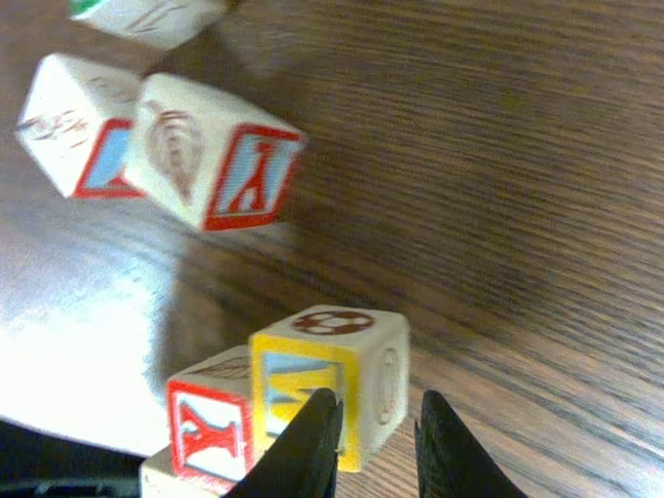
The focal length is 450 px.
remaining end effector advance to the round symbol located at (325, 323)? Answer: approx. 2.7 centimetres
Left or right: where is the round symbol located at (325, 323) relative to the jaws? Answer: left
